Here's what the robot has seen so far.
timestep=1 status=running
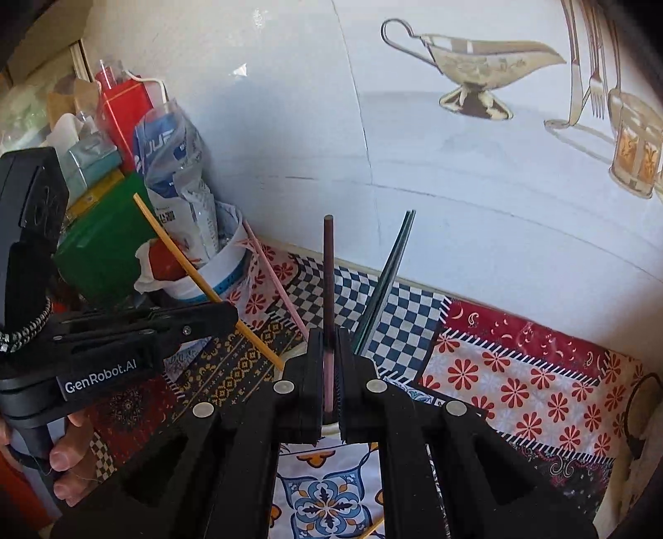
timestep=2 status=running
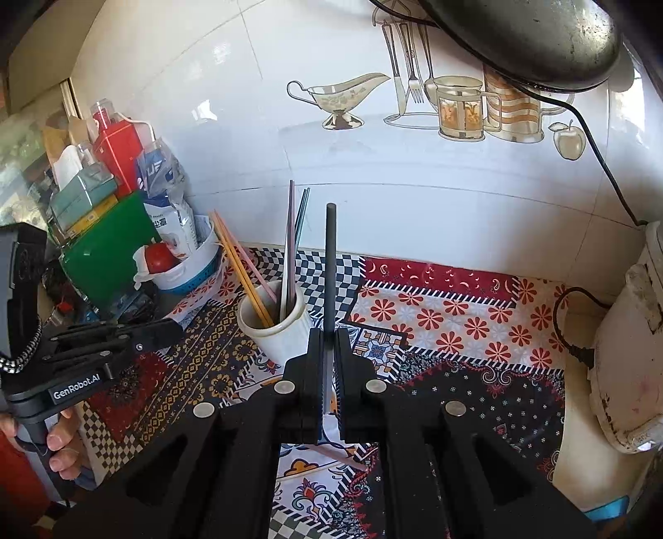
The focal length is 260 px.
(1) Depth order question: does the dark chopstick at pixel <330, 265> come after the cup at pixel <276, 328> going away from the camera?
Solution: no
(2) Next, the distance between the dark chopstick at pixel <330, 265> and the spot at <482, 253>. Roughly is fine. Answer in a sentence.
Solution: The distance is about 29 cm.
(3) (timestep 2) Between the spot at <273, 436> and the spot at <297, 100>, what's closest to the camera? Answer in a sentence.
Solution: The spot at <273, 436> is the nearer one.
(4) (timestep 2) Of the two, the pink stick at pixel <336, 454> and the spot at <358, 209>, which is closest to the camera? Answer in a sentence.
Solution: Pretty sure it's the pink stick at pixel <336, 454>.
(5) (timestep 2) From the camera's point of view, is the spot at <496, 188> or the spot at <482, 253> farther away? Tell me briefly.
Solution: Looks like the spot at <482, 253>.
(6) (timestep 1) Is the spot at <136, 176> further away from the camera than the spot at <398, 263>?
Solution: yes
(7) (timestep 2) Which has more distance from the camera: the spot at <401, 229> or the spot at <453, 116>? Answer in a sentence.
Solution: The spot at <401, 229> sits farther back.
